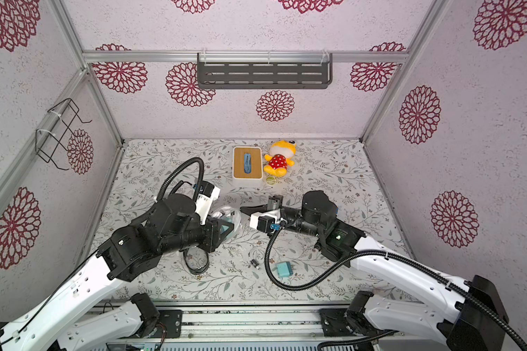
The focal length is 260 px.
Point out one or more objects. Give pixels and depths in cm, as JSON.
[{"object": "yellow plush toy", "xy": [277, 158], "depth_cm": 108.3}, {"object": "teal charger cube", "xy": [284, 269], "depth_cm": 84.4}]
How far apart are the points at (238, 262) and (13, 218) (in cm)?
65.2
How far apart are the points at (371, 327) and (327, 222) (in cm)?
32.6
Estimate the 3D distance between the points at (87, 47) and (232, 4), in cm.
53.9
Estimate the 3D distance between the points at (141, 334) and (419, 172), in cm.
103.2
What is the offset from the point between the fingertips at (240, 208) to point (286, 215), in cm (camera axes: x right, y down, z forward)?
10.5, 0.6, -6.2
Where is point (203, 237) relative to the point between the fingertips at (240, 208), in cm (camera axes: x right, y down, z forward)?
-8.6, 4.3, -12.0
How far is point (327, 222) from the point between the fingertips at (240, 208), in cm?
22.2
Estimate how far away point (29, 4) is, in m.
0.722
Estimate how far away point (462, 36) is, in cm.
76.0
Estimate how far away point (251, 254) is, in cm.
87.8
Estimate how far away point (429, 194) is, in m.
0.898
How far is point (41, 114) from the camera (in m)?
0.776
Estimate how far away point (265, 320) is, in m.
0.773
